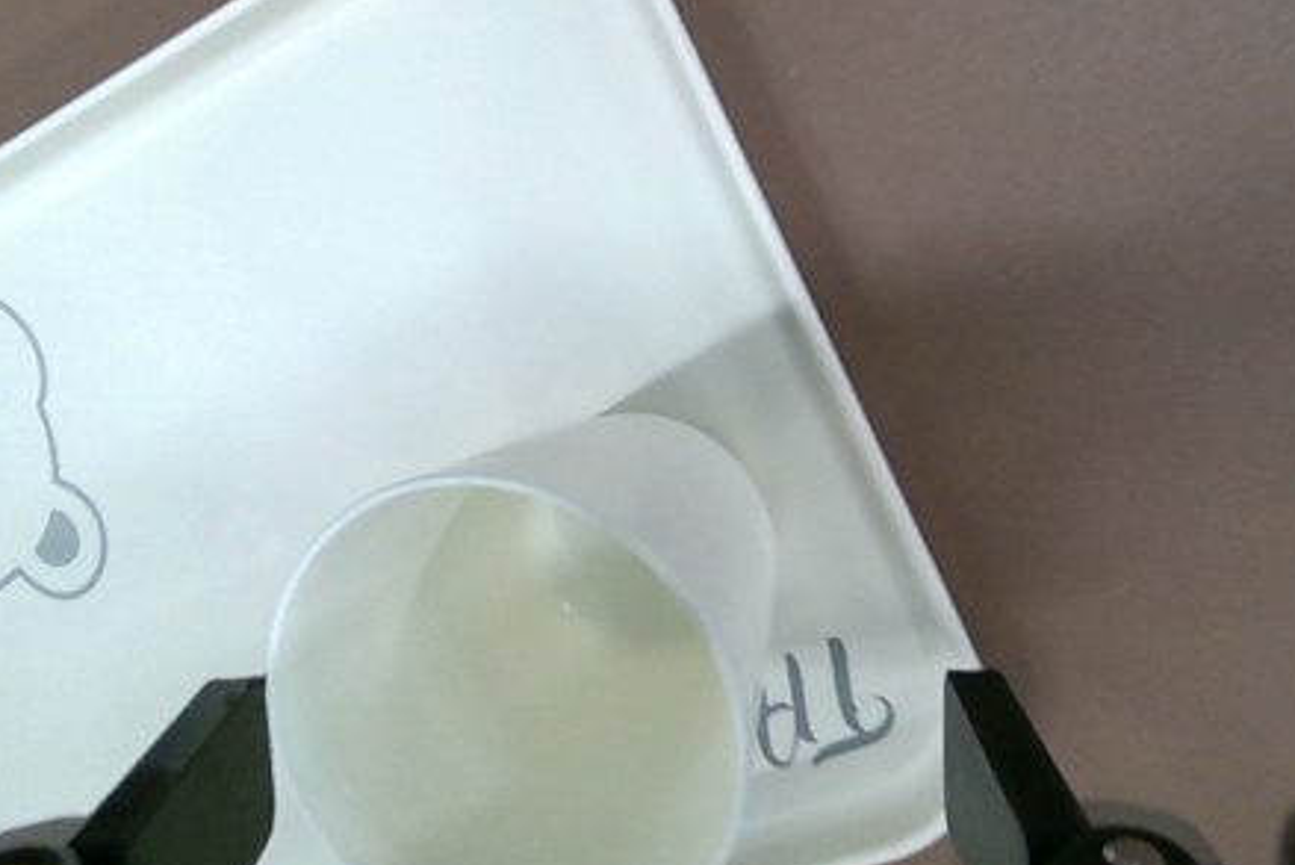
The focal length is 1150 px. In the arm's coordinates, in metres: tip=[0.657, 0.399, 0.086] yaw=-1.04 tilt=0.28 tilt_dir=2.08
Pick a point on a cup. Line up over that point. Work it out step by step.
Cup: at (520, 639)
Where the gripper would land: (732, 517)
Gap right in the image: about -0.040 m
Gap up in the image: about -0.022 m
Image right, in the arm's axes = (cos(yaw), sin(yaw)) = (cos(-1.04), sin(-1.04)) = (0.506, -0.862)
Image up, in the arm's axes = (-sin(yaw), cos(yaw)) = (0.862, 0.506)
Move = gap right * image right + gap up * image up = -0.040 * (0.506, -0.862) + (-0.022) * (0.862, 0.506) = (-0.039, 0.023) m
Target = tip + move = (0.657, 0.399) + (-0.039, 0.023) = (0.618, 0.422) m
Distance to move = sqrt((-0.039)^2 + 0.023^2) = 0.045 m
Lined up before the move (within 0.02 m)? 0.045 >= 0.02, so no
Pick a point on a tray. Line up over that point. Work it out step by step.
Tray: at (423, 211)
Where the gripper would land: (732, 517)
Gap right in the image: about -0.068 m
Gap up in the image: about 0.064 m
Image right, in the arm's axes = (cos(yaw), sin(yaw)) = (cos(-1.04), sin(-1.04)) = (0.506, -0.862)
Image up, in the arm's axes = (-sin(yaw), cos(yaw)) = (0.862, 0.506)
Move = gap right * image right + gap up * image up = -0.068 * (0.506, -0.862) + 0.064 * (0.862, 0.506) = (0.021, 0.091) m
Target = tip + move = (0.657, 0.399) + (0.021, 0.091) = (0.678, 0.490) m
Distance to move = sqrt(0.021^2 + 0.091^2) = 0.093 m
Lined up before the move (within 0.02 m)? 0.093 >= 0.02, so no
